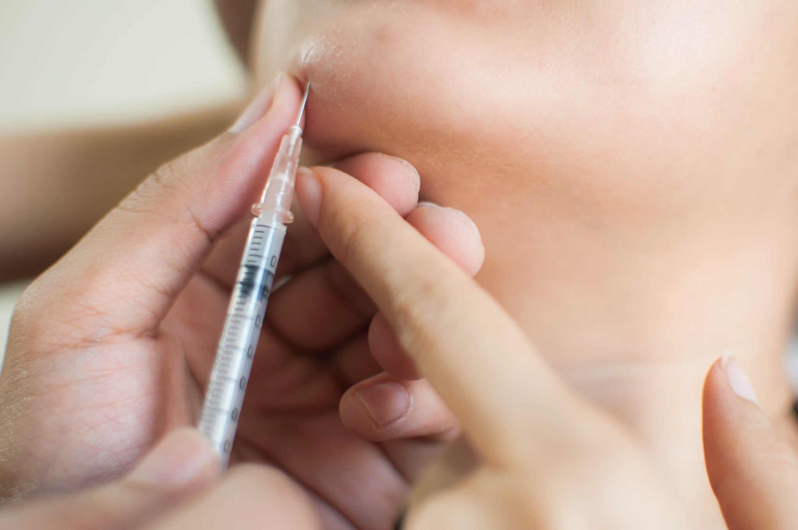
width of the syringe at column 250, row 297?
approx. 0.6 cm

